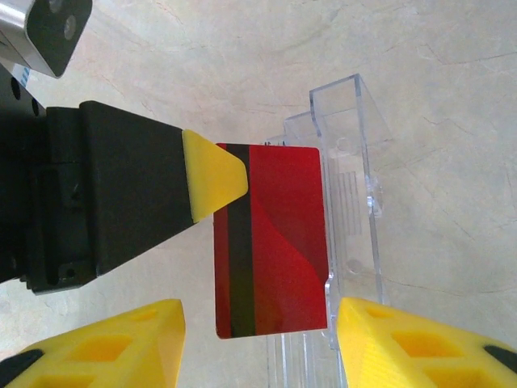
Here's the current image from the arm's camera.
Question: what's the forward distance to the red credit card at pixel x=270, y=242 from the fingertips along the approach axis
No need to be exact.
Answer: Estimated 5cm.

